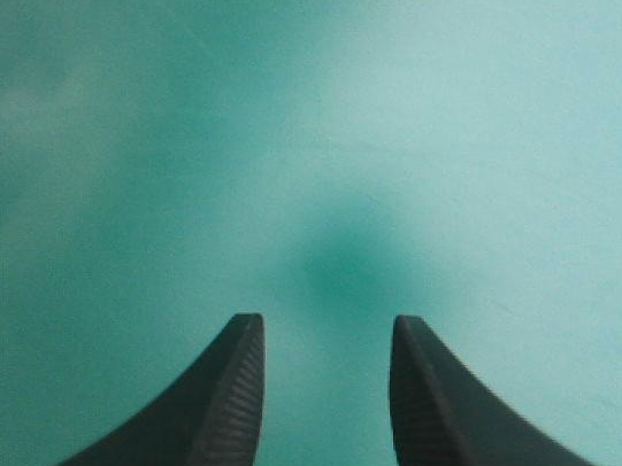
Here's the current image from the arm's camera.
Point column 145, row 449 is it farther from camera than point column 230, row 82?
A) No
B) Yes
A)
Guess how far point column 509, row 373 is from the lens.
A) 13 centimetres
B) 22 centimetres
B)
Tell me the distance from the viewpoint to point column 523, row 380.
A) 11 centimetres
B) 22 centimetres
B)
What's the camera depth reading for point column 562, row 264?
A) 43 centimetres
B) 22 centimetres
B)
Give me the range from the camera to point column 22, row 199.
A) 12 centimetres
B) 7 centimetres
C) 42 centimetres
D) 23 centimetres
D)
